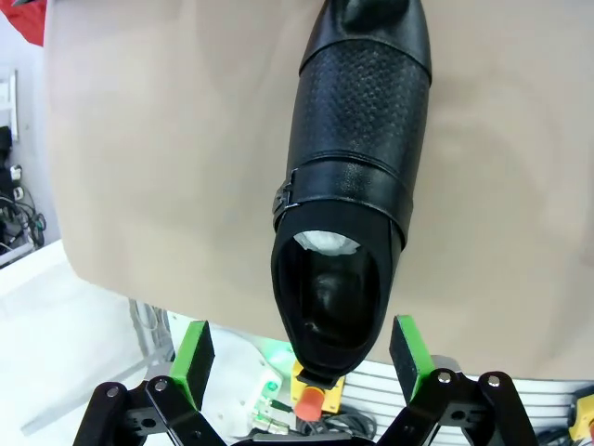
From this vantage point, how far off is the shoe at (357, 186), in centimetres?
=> Roughly 16.5 cm from the viewpoint.
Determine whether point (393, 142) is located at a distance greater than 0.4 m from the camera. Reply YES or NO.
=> NO.
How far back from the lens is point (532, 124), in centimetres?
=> Close to 18.9 cm.
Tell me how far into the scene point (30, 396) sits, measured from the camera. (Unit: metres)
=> That's 1.086 m.
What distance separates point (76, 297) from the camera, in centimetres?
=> About 134.7 cm.
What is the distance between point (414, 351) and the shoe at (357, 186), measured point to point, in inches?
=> Approximately 3.5 in.
